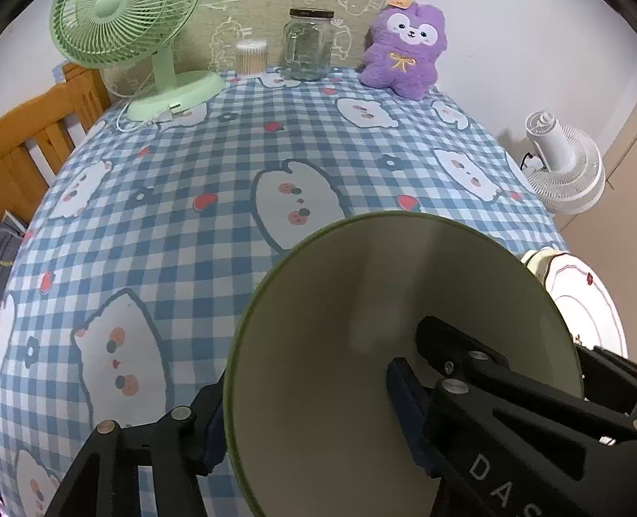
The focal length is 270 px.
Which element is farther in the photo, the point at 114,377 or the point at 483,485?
the point at 114,377

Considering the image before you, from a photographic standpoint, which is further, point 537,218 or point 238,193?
point 537,218

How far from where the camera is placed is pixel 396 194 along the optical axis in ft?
0.831

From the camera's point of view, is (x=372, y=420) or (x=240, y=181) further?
(x=240, y=181)

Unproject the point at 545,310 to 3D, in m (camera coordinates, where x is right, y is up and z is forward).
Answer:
(0.097, -0.019, 0.084)

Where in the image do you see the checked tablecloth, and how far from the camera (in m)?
(191, 166), 0.251 m

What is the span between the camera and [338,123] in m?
0.323

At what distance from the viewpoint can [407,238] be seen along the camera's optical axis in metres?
0.103

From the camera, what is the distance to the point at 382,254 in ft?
0.340

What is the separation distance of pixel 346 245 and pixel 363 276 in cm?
1.6

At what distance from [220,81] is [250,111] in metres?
0.135

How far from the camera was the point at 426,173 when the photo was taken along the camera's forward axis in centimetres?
28.2

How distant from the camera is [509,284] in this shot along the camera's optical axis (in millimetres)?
97

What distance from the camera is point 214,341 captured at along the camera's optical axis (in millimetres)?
159

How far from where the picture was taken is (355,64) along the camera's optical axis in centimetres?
46.1

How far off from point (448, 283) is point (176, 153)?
29.7 centimetres

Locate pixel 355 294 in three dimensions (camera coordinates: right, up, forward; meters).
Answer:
(0.014, -0.014, 0.106)

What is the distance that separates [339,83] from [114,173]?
380 mm
